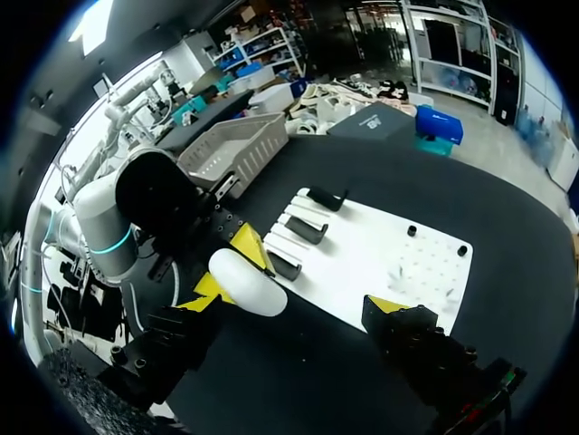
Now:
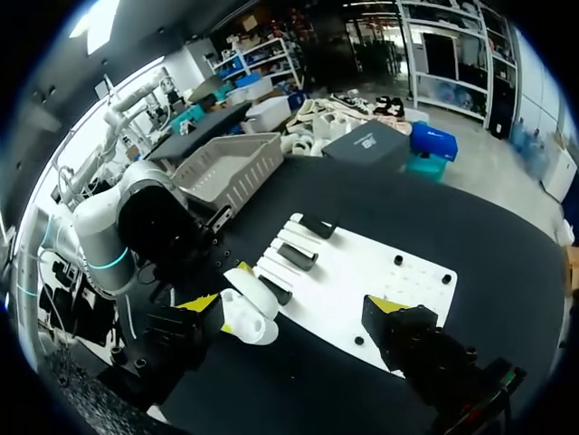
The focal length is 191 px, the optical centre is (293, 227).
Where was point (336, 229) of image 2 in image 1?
[345, 202]
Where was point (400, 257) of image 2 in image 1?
[414, 228]
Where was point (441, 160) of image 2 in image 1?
[446, 143]
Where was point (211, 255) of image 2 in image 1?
[213, 221]
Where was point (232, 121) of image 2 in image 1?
[234, 109]
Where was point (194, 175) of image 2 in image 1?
[199, 161]
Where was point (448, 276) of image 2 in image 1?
[464, 248]
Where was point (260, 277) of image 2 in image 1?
[267, 252]
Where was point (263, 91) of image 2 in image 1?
[265, 79]
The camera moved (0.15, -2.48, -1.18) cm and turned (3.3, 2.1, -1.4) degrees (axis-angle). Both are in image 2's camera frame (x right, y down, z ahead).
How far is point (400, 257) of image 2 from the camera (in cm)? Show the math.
Same point in image 1: (414, 228)
Lens distortion: too large to triangulate
Estimated depth ≈ 23.2 cm
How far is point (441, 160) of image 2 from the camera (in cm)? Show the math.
Same point in image 1: (446, 143)
Lens distortion: too large to triangulate
Estimated depth ≈ 88.2 cm
